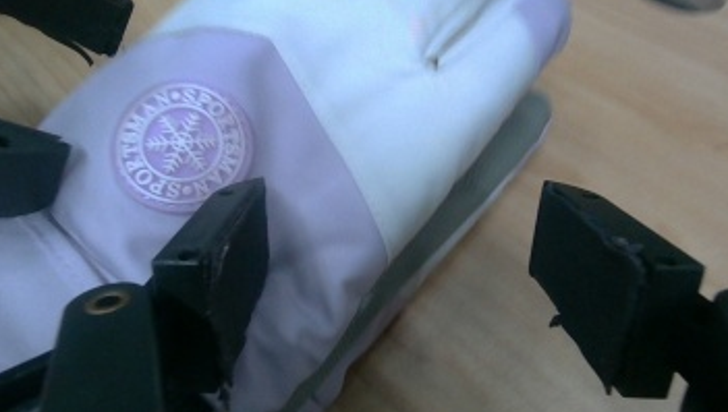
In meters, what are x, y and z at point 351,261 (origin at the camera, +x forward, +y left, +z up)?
(0.086, 0.002, -0.011)

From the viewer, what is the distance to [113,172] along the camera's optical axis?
0.260 ft

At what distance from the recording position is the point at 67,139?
85 millimetres

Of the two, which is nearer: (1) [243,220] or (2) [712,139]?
(1) [243,220]

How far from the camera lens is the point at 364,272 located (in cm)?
8.7

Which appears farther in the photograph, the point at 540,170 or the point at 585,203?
the point at 540,170

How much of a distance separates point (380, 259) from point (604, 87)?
0.171 meters

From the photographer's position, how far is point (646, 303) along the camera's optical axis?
0.067m

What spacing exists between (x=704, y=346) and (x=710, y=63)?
214mm

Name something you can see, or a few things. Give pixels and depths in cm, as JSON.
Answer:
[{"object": "round snowflake badge", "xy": [185, 143], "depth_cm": 8.0}]

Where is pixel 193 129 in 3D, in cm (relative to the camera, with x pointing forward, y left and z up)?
(8.1, 3.1, 1.4)

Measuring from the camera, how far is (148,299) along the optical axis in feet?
0.199

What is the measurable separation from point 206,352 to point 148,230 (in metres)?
0.026

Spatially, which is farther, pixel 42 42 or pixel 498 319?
pixel 42 42

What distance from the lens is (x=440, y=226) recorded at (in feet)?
0.458

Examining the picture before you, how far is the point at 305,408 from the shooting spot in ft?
0.308

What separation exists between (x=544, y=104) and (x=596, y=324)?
0.115 metres

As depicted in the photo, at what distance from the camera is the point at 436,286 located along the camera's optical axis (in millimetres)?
150
